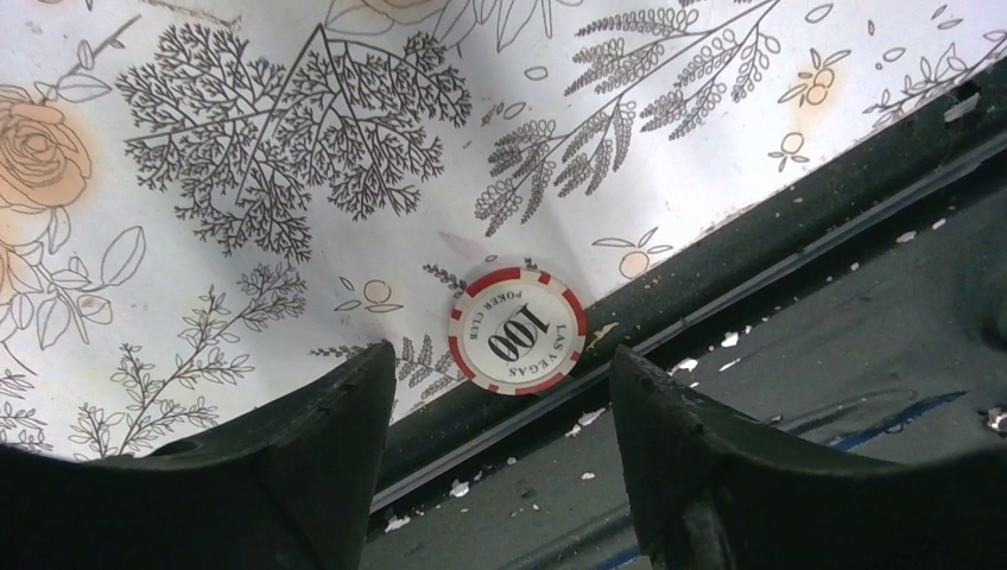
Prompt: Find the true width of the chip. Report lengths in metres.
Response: 0.04 m.

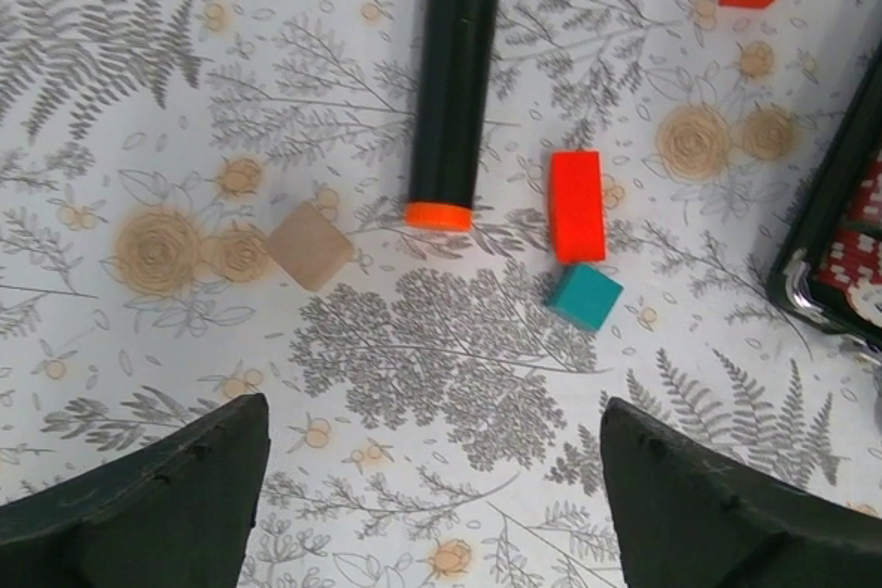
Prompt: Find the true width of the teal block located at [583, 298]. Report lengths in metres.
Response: 0.03 m.

